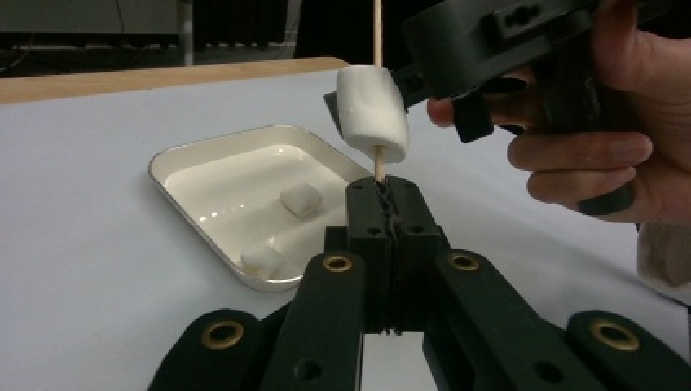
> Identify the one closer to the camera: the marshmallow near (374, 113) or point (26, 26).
marshmallow near (374, 113)
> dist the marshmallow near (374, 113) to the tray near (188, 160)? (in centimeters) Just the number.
18.9
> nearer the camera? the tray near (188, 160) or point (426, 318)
point (426, 318)
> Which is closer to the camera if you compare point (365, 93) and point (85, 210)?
point (365, 93)
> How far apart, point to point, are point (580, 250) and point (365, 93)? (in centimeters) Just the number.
30.2
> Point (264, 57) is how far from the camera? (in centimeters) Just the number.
213.9
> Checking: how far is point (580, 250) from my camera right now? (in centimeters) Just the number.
33.1
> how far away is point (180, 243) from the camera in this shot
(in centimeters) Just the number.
22.1
